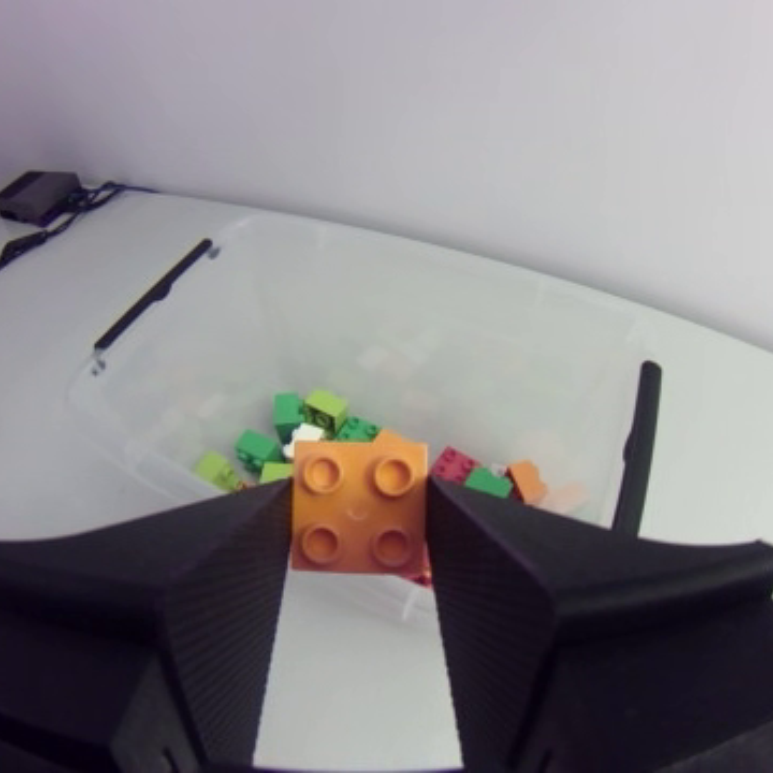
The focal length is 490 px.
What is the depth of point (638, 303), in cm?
49.7
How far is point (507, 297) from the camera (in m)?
0.268
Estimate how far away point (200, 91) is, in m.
0.572
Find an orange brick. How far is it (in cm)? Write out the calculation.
Position in the image: (357, 499)
Endpoints: (355, 572), (361, 443)
Span in pixels = √((361 − 355)² + (572 − 443)²) = 129 px
Actual span ≈ 2.9 cm
Depth = focal length × actual span ÷ span in pixels = 490 × 2.9 ÷ 129 = 11.0 cm
